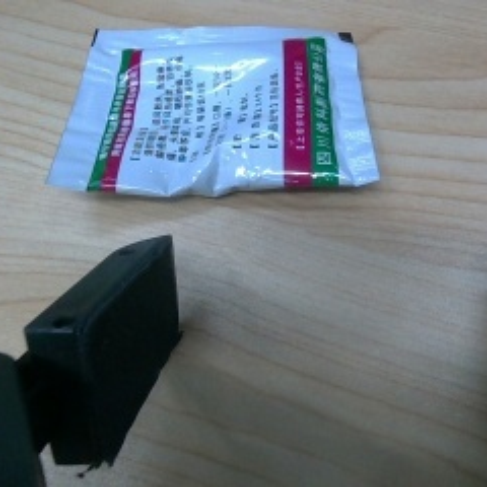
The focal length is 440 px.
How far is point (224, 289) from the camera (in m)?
0.105
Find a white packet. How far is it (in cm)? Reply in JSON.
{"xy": [218, 112], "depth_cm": 12.3}
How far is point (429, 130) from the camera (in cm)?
12.8
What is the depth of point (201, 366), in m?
0.097
